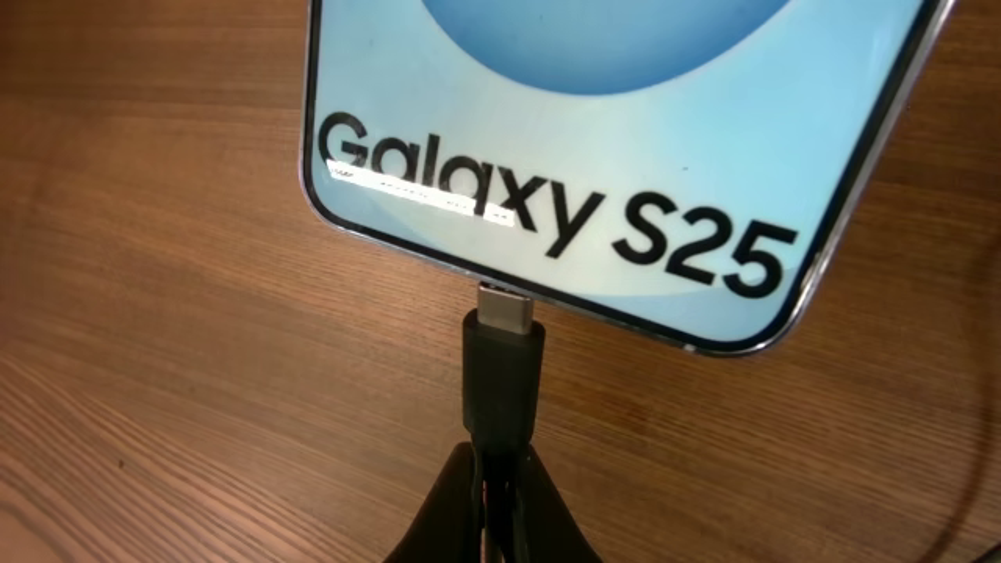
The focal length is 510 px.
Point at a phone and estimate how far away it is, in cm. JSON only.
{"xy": [610, 150], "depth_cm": 6.0}
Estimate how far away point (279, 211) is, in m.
0.368
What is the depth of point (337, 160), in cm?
7.3
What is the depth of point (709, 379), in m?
0.260
